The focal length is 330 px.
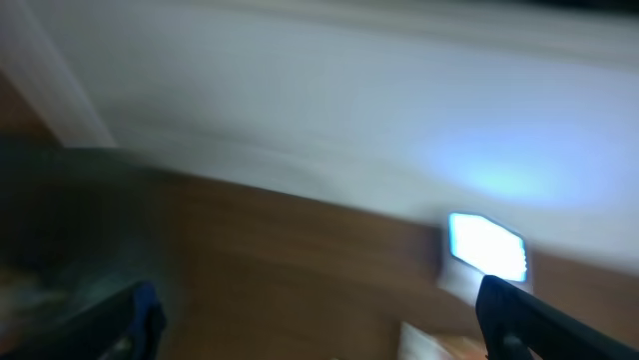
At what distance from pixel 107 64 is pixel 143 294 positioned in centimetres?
56.4

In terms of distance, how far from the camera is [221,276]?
555 mm

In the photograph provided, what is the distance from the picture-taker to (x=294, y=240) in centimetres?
60.6

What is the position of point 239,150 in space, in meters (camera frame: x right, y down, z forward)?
(-0.152, -0.057, 0.604)

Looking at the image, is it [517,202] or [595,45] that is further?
[517,202]

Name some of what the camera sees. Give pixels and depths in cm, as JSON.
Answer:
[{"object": "scanner", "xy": [486, 248], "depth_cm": 52.7}]

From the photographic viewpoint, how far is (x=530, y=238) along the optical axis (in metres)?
0.631

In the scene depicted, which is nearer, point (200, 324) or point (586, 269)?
point (200, 324)

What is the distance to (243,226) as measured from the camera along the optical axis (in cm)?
62.0

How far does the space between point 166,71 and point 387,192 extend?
1.407 ft

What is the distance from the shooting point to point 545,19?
346 millimetres

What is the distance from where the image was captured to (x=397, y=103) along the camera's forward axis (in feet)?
1.520

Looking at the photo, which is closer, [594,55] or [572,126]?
[594,55]

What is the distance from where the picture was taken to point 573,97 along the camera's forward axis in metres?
0.403

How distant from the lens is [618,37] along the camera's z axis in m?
0.345

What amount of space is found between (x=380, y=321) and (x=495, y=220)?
296 millimetres

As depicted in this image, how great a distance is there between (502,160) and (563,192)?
0.129m

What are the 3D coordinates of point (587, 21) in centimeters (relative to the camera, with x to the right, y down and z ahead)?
(28.2, -16.8, 33.9)
